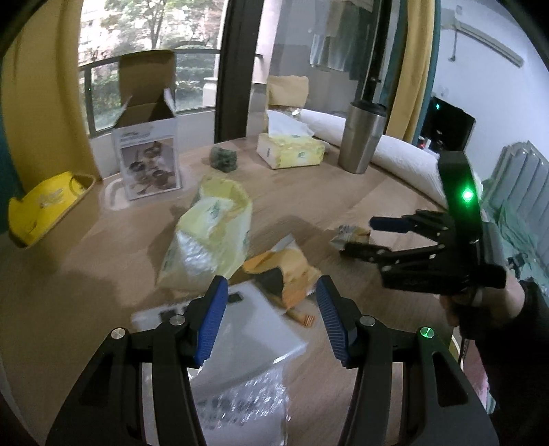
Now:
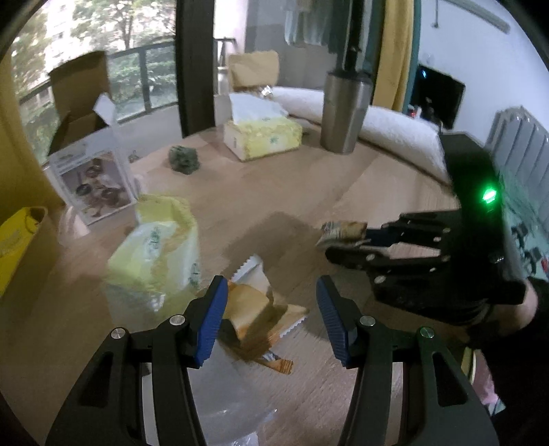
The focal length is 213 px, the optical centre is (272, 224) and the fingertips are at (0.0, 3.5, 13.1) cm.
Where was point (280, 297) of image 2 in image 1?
[311, 264]
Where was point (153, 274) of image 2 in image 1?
[211, 237]
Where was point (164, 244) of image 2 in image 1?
[223, 214]
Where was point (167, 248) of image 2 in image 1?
[227, 217]
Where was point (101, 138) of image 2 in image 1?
[166, 125]
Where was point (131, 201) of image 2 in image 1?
[177, 186]
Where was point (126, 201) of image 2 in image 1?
[172, 185]
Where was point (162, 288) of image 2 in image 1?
[217, 247]
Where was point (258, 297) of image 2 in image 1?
[297, 255]
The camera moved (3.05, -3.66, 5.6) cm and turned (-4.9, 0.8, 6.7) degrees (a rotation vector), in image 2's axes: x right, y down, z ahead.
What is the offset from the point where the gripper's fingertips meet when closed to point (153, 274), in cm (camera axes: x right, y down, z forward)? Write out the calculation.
In image 1: (211, 237)
Lens distortion: too large to triangulate
Depth ≈ 13.4 cm
Right of the camera ≈ -8.6 cm
Down from the camera ≈ 3.7 cm
From the fingertips = (right, down, depth) - fingertips = (-8.6, 3.7, 13.4) - (0.0, 3.5, 13.1) = (-8.6, 0.2, 0.3) cm
Would the fingertips close on that exact spot? no
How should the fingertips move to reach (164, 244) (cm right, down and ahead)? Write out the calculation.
In image 1: (223, 214)
Lens distortion: too large to triangulate
Depth ≈ 14.9 cm
Right of the camera ≈ -8.3 cm
Down from the camera ≈ 1.5 cm
From the fingertips = (right, down, depth) - fingertips = (-8.3, 1.5, 14.9) - (0.0, 3.5, 13.1) = (-8.3, -2.0, 1.8) cm
Would the fingertips close on that exact spot? no
